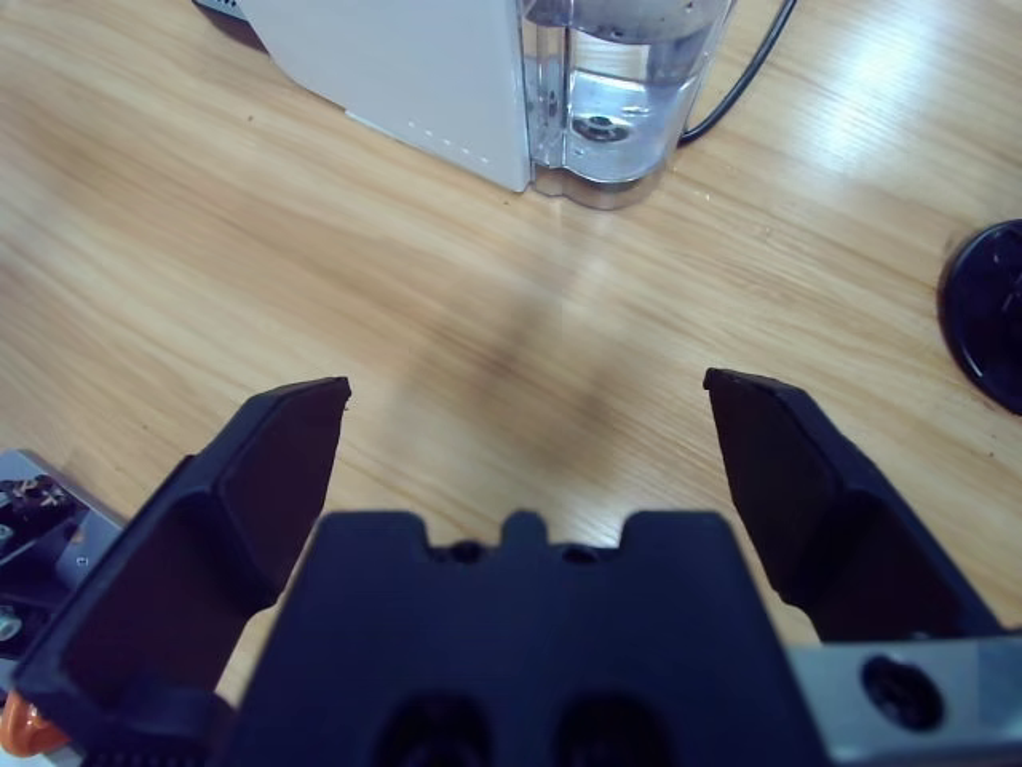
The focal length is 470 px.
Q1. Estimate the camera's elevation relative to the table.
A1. 9.9 inches

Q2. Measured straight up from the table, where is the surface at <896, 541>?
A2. 7.1 inches

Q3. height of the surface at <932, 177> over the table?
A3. 0.0 inches

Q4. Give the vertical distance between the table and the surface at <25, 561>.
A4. 1.1 inches

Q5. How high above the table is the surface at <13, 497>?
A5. 1.5 inches

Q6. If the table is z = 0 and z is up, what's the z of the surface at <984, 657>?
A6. 7.9 inches

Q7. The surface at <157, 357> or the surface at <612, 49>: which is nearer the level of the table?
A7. the surface at <157, 357>

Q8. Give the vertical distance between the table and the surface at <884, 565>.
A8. 7.0 inches

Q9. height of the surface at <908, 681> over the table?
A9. 7.9 inches

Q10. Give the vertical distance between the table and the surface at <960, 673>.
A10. 7.9 inches

